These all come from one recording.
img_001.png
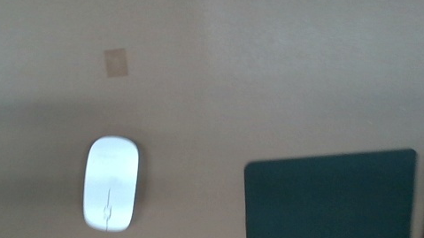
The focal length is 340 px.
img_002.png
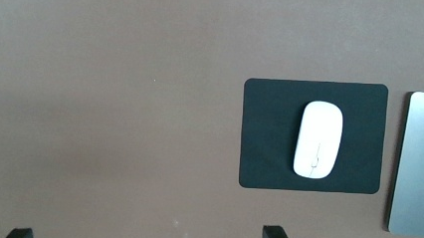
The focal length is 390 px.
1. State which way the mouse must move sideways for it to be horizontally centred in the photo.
left
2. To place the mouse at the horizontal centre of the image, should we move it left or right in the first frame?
right
